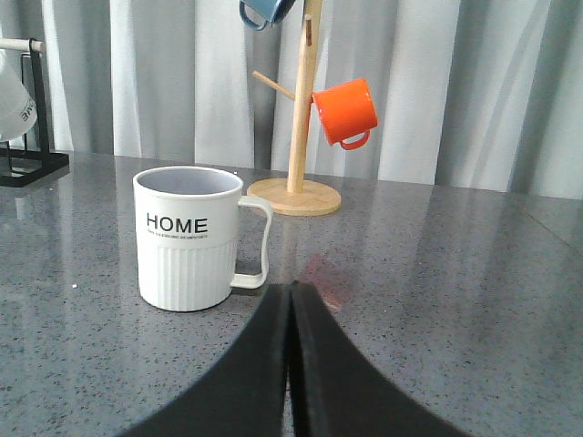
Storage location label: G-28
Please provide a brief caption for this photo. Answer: Mugs and a wooden stand before a gripper
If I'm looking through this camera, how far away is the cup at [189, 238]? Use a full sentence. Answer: The cup at [189, 238] is at a depth of 322 millimeters.
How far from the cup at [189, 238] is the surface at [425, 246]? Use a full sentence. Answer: The surface at [425, 246] and the cup at [189, 238] are 297 millimeters apart.
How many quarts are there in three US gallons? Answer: 12 quarts
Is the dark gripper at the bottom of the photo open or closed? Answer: It appears closed
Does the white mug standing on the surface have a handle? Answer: Yes, the white mug has a handle.
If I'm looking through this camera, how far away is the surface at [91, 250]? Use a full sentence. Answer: The photo places the surface at [91, 250] at a depth of 435 millimeters.
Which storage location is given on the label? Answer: G-28
